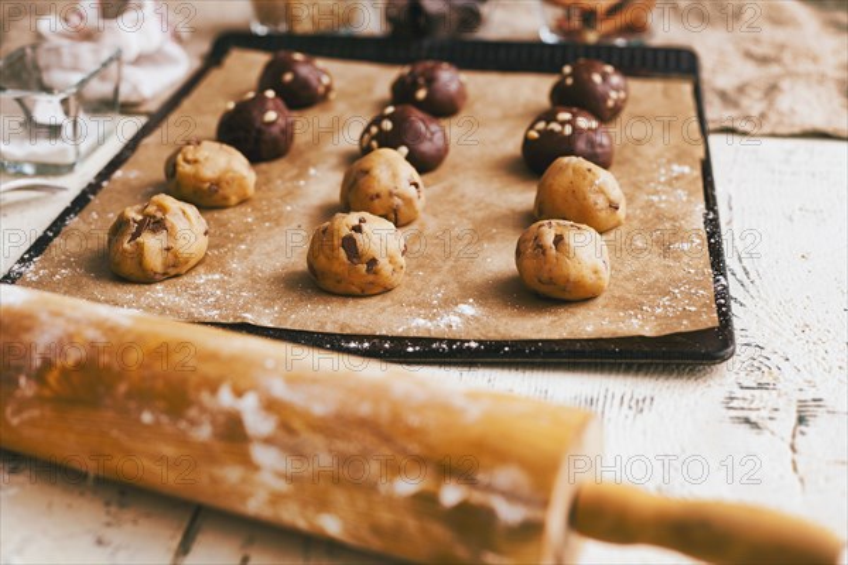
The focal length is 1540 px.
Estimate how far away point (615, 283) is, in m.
0.649
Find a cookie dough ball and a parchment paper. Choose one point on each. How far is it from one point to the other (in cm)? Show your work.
Cookie dough ball: at (157, 240), depth ≈ 65.2 cm
Parchment paper: at (440, 238), depth ≈ 68.8 cm
Gap across the image ≈ 12.0 cm
Depth gap = 68.8 - 65.2 = 3.6 cm
Straight-line distance = sqrt(gap across the image^2 + depth gap^2) = sqrt(12.0^2 + 3.6^2) = 12.5 cm
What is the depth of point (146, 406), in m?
0.534
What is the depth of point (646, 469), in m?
0.570
